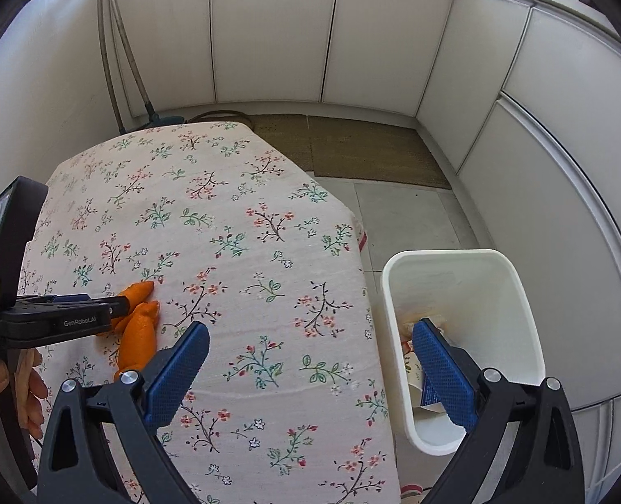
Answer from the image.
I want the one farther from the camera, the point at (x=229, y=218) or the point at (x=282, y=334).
The point at (x=229, y=218).
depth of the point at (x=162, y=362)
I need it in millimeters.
71 mm.
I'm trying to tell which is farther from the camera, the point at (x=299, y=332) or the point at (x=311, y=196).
The point at (x=311, y=196).
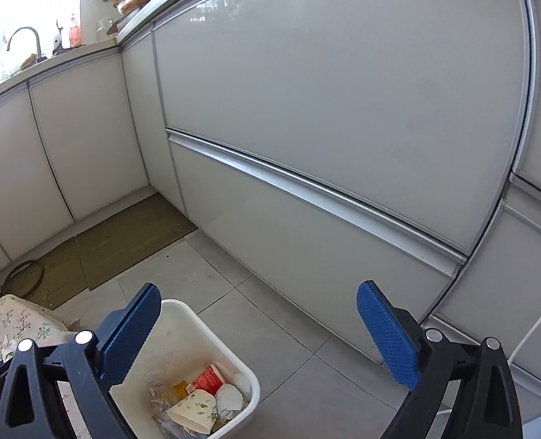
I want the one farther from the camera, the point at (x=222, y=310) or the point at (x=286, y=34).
The point at (x=222, y=310).
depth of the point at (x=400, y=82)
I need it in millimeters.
189 mm.
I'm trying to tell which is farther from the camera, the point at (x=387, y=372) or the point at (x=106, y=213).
The point at (x=106, y=213).
